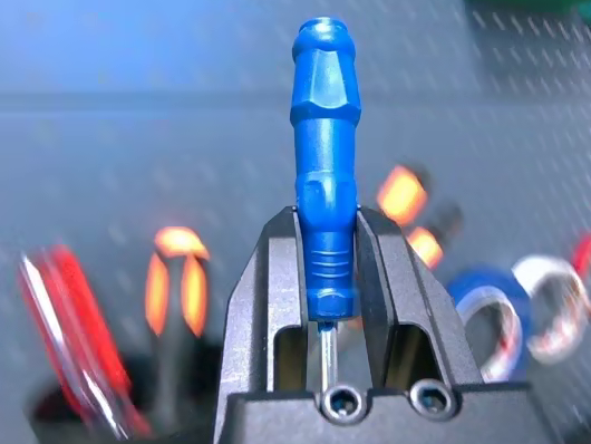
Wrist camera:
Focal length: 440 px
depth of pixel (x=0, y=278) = 187 millimeters
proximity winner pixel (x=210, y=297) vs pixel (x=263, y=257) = pixel (x=263, y=257)
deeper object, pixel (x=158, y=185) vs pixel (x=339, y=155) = pixel (x=158, y=185)
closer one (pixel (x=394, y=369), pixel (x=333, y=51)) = pixel (x=394, y=369)
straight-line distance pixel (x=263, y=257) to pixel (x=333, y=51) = 62 millimeters
